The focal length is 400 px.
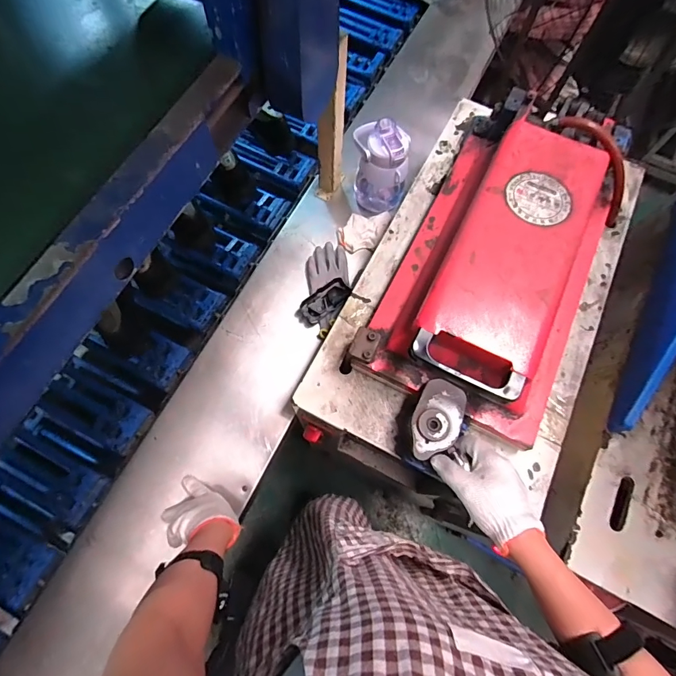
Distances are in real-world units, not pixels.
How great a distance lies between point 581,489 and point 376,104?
3.264ft

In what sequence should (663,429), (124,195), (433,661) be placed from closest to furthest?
(433,661), (124,195), (663,429)

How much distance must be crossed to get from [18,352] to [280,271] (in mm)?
545

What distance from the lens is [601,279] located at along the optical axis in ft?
2.382

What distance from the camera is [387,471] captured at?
0.948 meters

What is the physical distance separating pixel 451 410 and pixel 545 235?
29.3 cm

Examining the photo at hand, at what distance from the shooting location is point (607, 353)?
74.0cm

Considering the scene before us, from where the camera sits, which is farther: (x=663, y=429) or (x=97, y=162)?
(x=663, y=429)

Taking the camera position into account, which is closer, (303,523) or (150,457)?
(303,523)

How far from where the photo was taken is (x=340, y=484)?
4.612 feet

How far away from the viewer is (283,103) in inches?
21.49

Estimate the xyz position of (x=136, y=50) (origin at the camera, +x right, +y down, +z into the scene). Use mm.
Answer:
(-261, -372, 514)

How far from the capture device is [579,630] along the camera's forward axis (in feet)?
1.318

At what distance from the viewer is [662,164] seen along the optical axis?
2063 millimetres

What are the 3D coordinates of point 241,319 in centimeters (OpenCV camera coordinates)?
(-20.0, -3.8, 82.5)

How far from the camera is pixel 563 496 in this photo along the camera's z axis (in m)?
0.639

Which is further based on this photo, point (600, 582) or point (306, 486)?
point (306, 486)

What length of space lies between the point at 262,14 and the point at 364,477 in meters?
1.283

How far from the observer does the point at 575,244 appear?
23.87 inches

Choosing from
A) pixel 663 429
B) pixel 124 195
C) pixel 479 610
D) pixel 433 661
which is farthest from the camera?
pixel 663 429

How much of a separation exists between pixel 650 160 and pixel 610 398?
2071 millimetres

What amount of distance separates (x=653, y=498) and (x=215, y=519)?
2.124 feet

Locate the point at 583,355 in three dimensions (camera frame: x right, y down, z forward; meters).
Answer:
(0.418, 0.030, 0.676)
